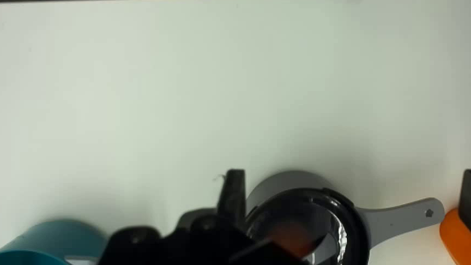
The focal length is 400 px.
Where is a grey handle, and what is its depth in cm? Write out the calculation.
Location: (394, 221)
Edges: (366, 227), (438, 201)
Size in the image = sqrt((438 - 366)**2 + (227 - 201)**2) = 77 px
Physical size ~ 7.3 cm
Distance from the camera = focal length * physical size / size in the image = 400 * 7.3 / 77 = 37.9 cm
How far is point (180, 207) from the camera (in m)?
0.418
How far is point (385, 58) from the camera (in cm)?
41.0
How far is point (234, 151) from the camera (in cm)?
41.4
